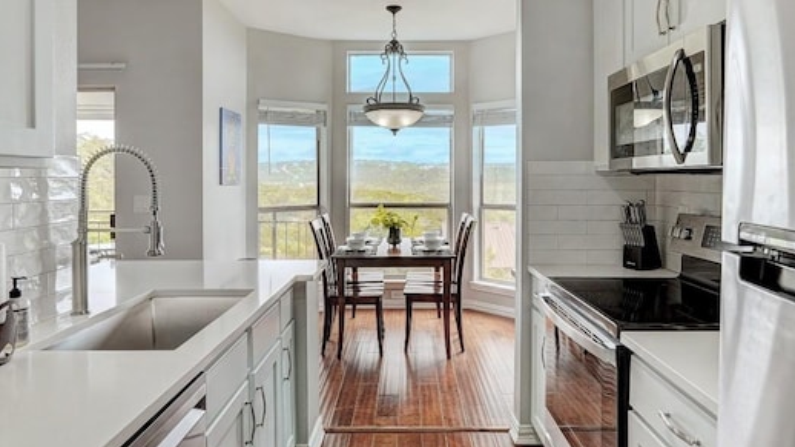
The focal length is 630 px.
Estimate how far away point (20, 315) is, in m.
1.526
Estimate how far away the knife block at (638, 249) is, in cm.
297.5
